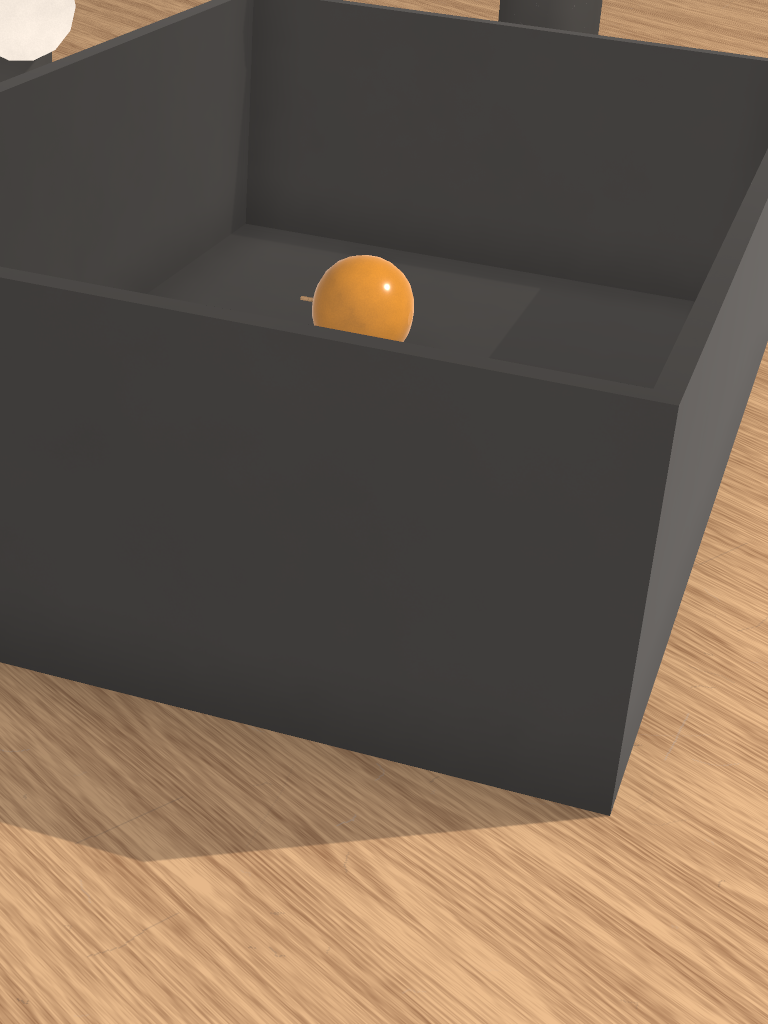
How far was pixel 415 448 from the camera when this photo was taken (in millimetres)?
587

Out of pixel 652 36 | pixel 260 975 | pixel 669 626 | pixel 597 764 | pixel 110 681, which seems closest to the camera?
pixel 260 975

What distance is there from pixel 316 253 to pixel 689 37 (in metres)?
0.999

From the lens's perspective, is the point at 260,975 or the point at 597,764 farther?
the point at 597,764

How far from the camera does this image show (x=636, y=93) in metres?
1.096

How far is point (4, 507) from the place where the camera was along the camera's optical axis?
2.149 ft

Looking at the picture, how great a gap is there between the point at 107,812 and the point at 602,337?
567 millimetres

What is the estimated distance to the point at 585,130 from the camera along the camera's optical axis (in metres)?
1.117

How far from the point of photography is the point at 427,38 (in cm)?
112.4

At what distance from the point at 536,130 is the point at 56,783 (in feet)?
2.173

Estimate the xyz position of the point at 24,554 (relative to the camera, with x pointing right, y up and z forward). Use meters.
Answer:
(-0.144, -0.017, 0.662)

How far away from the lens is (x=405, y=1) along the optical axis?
2071 millimetres

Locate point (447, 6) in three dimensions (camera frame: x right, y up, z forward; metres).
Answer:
(0.079, 0.629, 2.061)

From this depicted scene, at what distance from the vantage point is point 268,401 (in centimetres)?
59.7

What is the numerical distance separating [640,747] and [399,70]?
624mm

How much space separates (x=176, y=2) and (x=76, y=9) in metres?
0.134

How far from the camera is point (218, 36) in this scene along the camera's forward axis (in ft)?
3.625

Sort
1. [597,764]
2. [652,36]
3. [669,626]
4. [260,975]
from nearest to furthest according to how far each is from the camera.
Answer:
[260,975]
[597,764]
[669,626]
[652,36]

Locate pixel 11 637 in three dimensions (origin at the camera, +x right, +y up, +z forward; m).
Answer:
(-0.154, -0.052, 0.682)

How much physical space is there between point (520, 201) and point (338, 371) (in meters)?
0.603

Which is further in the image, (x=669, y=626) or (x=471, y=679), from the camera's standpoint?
(x=669, y=626)

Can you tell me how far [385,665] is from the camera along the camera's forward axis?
0.630 metres
